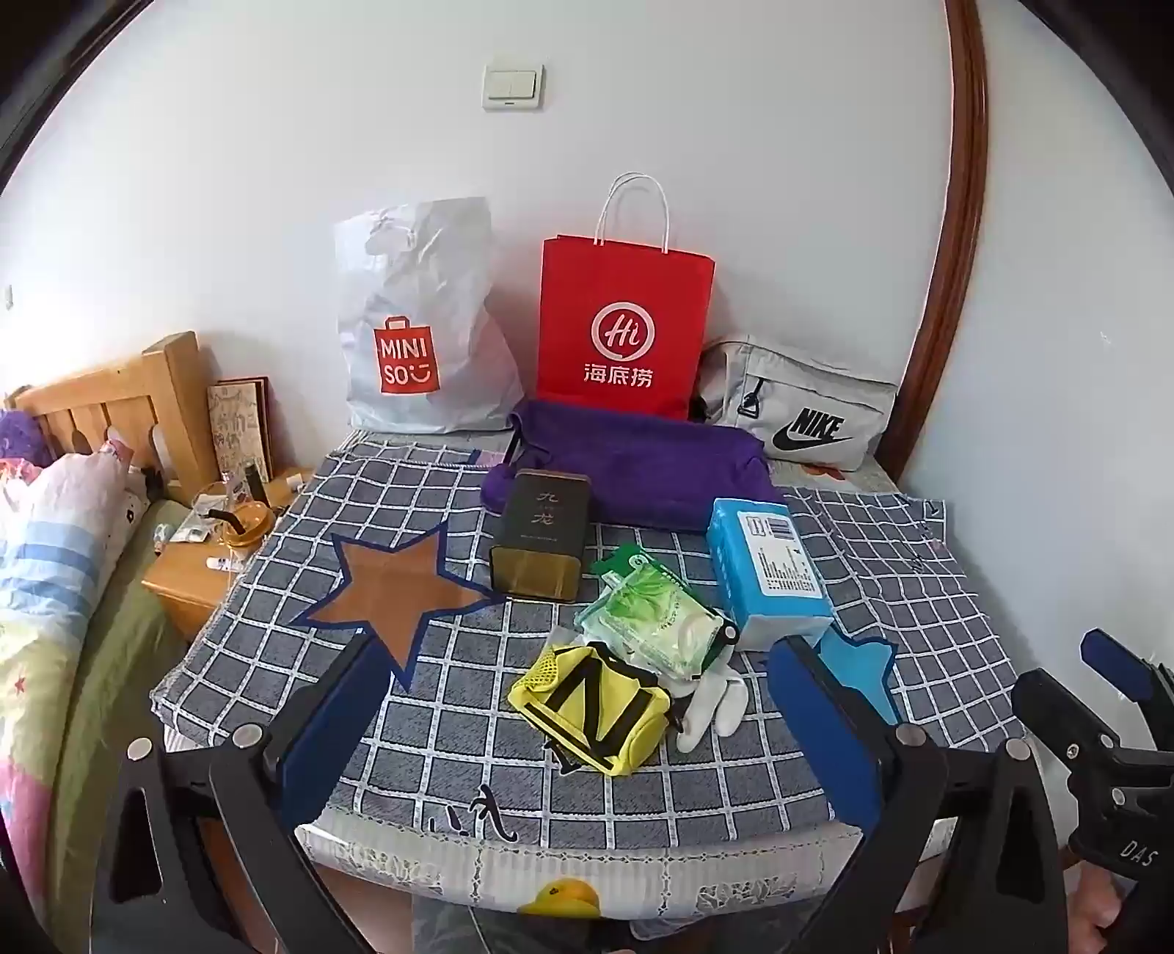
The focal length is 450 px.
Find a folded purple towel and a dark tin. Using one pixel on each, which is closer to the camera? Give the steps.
Folded purple towel: pixel (644, 461), depth ≈ 59.5 cm
Dark tin: pixel (543, 535), depth ≈ 38.0 cm
Comparison: 38.0 < 59.5
Closer to the camera: dark tin
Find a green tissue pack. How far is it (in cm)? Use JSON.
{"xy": [651, 616], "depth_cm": 30.0}
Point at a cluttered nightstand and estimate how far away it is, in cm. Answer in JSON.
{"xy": [214, 542], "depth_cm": 60.0}
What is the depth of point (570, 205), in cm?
56.0
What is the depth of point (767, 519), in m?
0.435
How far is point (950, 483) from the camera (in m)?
0.623
